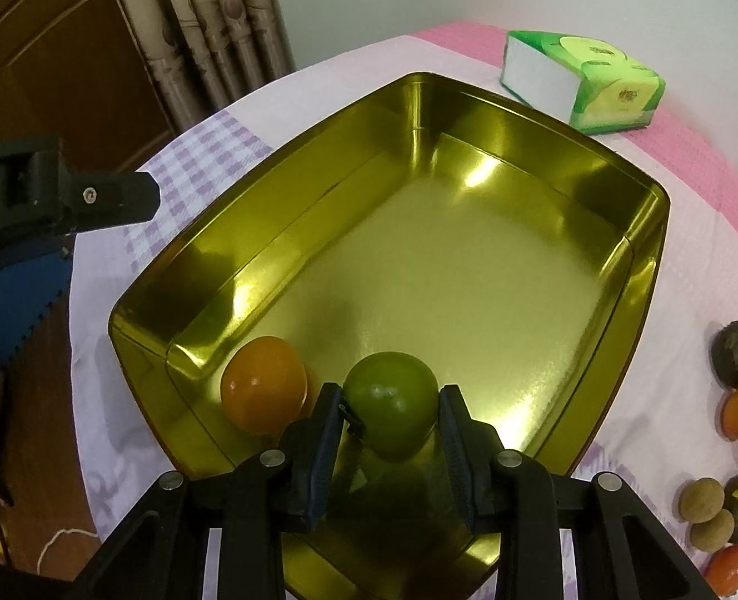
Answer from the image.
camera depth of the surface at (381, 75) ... 283 mm
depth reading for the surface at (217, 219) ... 149 mm
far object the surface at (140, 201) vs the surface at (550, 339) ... the surface at (550, 339)
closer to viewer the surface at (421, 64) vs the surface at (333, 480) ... the surface at (333, 480)
